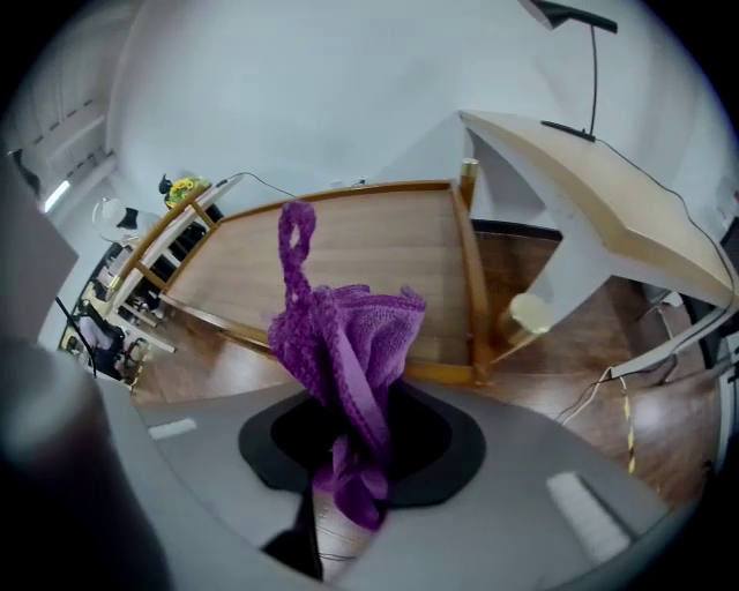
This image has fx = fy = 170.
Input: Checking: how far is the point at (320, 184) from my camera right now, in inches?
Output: The camera is 40.9 inches from the point at (320, 184).
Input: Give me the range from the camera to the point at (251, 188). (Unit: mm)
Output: Roughly 1152 millimetres.
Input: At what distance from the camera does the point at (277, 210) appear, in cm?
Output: I'd say 33.2 centimetres.
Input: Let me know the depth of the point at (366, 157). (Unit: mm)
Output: It's about 835 millimetres away.
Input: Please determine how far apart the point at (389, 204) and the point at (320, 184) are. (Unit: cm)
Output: About 106.0 centimetres apart.
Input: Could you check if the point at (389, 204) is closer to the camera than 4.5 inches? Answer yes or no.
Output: no
